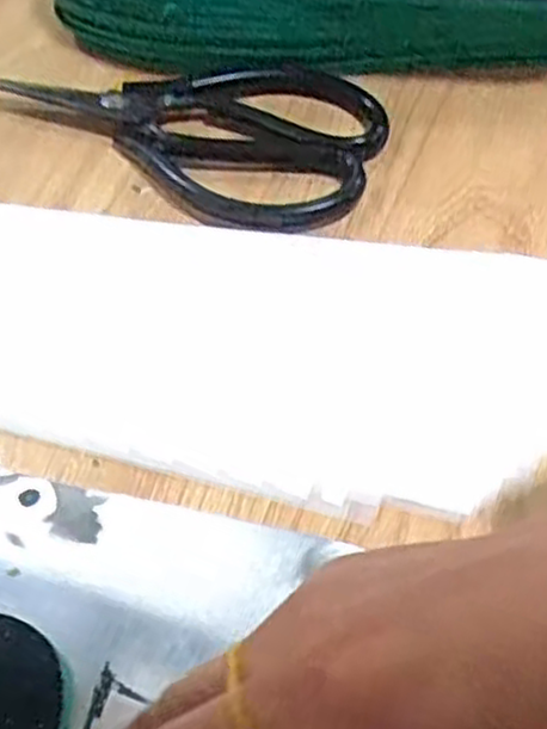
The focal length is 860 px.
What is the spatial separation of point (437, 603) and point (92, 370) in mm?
235

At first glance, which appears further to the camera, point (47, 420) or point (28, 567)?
point (47, 420)

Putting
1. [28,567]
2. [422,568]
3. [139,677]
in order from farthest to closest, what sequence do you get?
[28,567] → [139,677] → [422,568]

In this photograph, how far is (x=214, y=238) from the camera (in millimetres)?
364

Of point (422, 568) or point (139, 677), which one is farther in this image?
point (139, 677)

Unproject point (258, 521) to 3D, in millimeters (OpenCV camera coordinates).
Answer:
(-4, 51, 279)

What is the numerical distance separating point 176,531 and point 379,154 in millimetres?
198

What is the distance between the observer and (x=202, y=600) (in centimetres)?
26.4

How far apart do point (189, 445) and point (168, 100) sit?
15.6cm

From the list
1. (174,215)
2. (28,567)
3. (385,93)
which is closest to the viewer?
(28,567)

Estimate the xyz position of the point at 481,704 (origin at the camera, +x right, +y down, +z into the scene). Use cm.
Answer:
(4.0, 6.5, 15.8)

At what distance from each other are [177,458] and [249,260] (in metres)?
0.089

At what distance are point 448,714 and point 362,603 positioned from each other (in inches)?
1.15

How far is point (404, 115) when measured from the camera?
0.408m

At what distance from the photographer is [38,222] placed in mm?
377

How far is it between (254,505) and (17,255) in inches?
6.42

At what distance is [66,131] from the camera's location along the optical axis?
417mm

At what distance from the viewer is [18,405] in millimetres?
373

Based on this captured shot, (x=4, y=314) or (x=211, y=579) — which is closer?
(x=211, y=579)

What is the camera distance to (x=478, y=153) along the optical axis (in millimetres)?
390

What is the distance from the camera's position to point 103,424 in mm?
374

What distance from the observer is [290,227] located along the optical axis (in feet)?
1.174

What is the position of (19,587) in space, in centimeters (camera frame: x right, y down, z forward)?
(-7.7, 6.9, 27.3)
